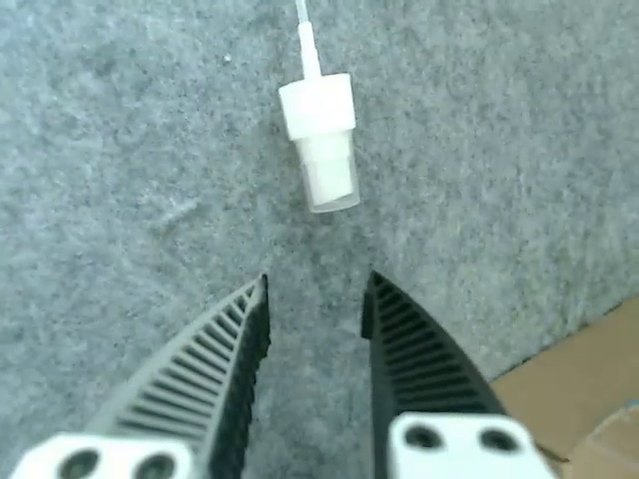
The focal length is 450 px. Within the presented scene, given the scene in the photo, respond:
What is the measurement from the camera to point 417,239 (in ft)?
0.582

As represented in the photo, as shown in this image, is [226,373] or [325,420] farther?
[325,420]

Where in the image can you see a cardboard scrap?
[589,384]

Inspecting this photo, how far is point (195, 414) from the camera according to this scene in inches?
3.36

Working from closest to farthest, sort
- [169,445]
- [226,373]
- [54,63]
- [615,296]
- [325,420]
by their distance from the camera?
[169,445] → [226,373] → [54,63] → [325,420] → [615,296]

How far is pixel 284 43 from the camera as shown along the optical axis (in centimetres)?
15.2

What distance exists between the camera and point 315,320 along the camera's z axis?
0.545 feet

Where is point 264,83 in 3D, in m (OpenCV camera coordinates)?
(-0.018, -0.053, 0.151)

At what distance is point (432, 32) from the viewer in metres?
0.171

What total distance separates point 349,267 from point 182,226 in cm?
6.2

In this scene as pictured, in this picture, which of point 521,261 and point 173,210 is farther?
point 521,261

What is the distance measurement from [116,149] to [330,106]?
66 mm

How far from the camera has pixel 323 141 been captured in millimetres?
139

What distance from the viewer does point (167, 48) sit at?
0.141 m

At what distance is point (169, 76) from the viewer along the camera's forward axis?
0.464 ft

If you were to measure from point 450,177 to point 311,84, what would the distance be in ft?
0.244

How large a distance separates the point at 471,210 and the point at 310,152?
8.0 cm

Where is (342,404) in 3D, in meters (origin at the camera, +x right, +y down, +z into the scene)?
(0.009, 0.062, 0.172)
